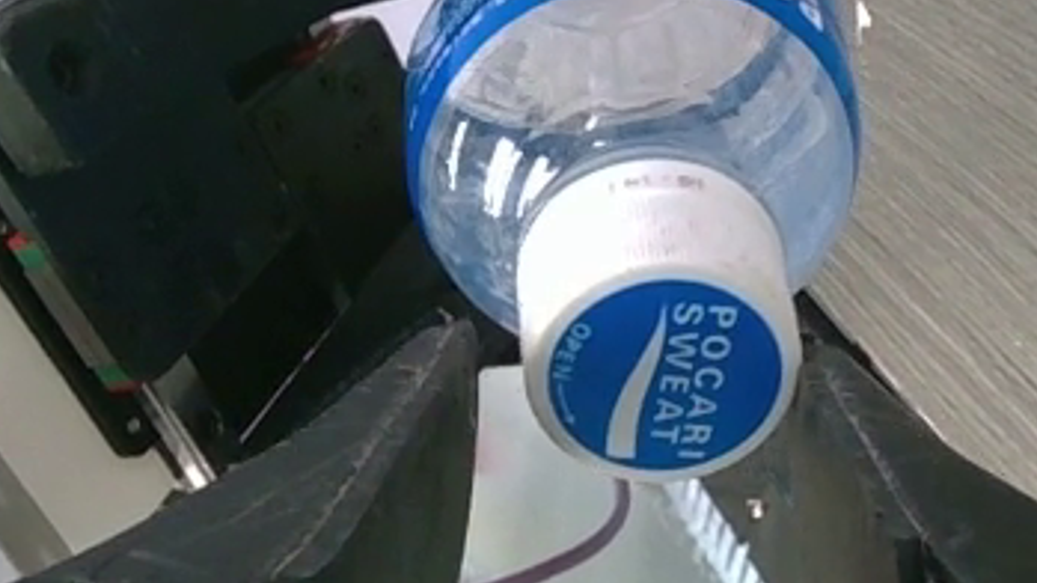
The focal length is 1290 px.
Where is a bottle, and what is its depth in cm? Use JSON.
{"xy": [631, 63], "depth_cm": 16.5}
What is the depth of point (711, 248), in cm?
12.8
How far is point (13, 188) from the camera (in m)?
0.18
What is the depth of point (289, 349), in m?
0.23
